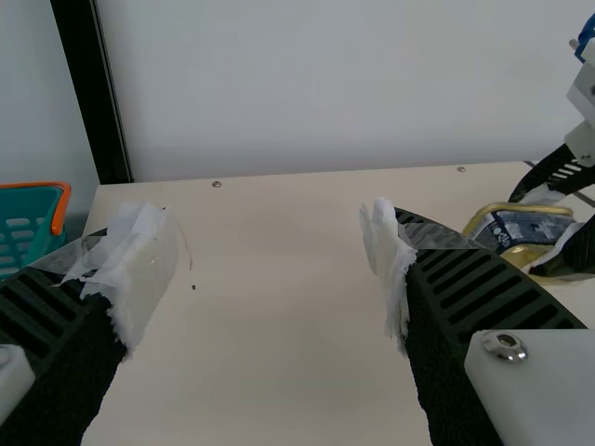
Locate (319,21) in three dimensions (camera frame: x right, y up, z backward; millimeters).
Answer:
(31, 277, -511)

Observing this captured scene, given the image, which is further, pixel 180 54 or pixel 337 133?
pixel 337 133

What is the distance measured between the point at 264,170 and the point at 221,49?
0.205 m

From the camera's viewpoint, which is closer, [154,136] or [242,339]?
[242,339]

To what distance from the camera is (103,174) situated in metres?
0.533

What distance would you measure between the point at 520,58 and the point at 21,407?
2.475 feet

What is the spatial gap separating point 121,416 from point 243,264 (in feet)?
0.632

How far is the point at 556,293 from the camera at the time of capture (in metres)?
0.435

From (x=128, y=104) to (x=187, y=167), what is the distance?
128mm

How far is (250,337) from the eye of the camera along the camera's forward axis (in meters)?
0.357

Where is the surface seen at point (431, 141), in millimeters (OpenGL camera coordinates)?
(250, 140, -672)

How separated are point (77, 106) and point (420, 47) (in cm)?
51.7

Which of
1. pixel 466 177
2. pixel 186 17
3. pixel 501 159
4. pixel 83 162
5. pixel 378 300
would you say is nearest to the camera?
pixel 378 300

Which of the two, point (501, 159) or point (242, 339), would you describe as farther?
point (501, 159)

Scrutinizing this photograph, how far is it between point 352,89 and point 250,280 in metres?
0.353

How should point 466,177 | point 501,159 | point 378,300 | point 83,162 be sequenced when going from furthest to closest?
point 501,159 > point 466,177 > point 83,162 > point 378,300

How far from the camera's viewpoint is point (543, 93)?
0.659m

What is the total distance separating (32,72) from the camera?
47.0 cm

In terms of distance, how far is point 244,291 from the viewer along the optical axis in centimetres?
40.0

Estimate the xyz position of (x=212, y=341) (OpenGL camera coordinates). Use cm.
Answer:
(-8.2, -12.0, -35.0)

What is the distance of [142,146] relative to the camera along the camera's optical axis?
0.560m

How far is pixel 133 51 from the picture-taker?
1.580 feet

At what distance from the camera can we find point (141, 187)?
0.535 metres
